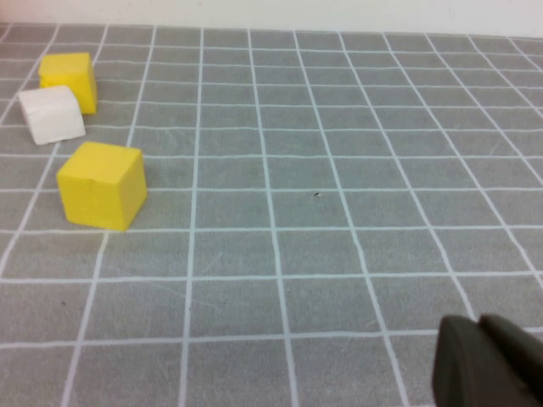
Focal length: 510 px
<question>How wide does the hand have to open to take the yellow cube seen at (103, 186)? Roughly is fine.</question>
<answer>5 centimetres</answer>
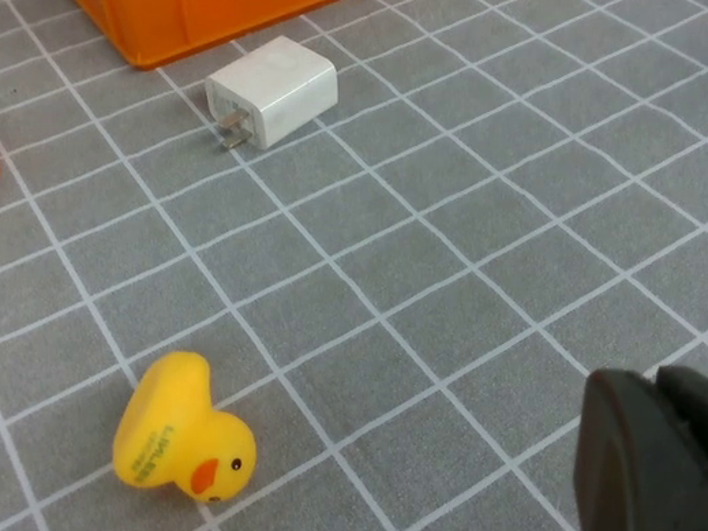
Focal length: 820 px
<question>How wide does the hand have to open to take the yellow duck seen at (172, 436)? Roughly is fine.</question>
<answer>4 centimetres</answer>
